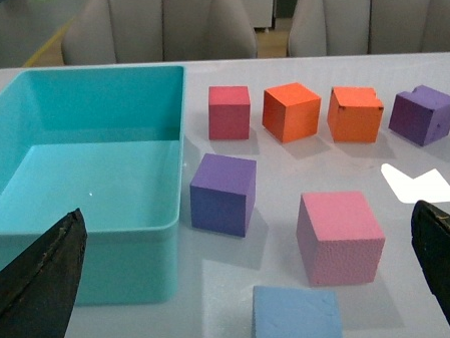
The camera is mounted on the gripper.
If a horizontal line swept down the image from its top edge, which would it touch first, the light-blue block at [296, 321] or the purple cube at [222, 185]? Answer: The purple cube
If the purple cube at [222, 185] were turned to face the light-blue block at [296, 321], would it be facing to the left or right in the photo? Answer: Right
If a second camera were placed far out along the first camera's view direction, facing back at it, which object would it see as closer, the purple cube at [222, 185] or the light-blue block at [296, 321]? Answer: The purple cube
If the camera moved only as far as the light-blue block at [296, 321] is away, would it still fall short of the purple cube at [222, 185]? Answer: Yes
Put a dot at the midpoint of the light-blue block at [296, 321] and the purple cube at [222, 185]: is the purple cube at [222, 185] to the dot's right or left? Answer: Left
If this picture were projected onto a screen, which side would the pink cube at [340, 236] be on for the audience in front: right or left? Answer: Right
